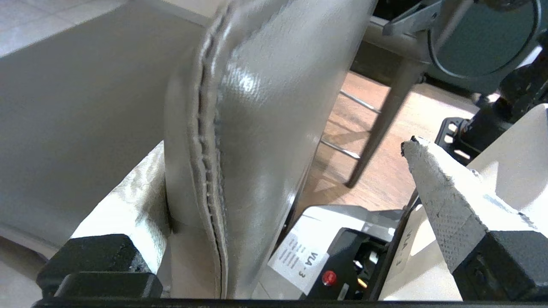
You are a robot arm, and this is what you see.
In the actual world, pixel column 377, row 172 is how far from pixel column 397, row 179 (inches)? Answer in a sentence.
I'd say 3.3 inches.

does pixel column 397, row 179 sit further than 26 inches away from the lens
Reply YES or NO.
YES

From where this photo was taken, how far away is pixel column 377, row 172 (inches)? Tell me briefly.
Somewhere near 42.3 inches.

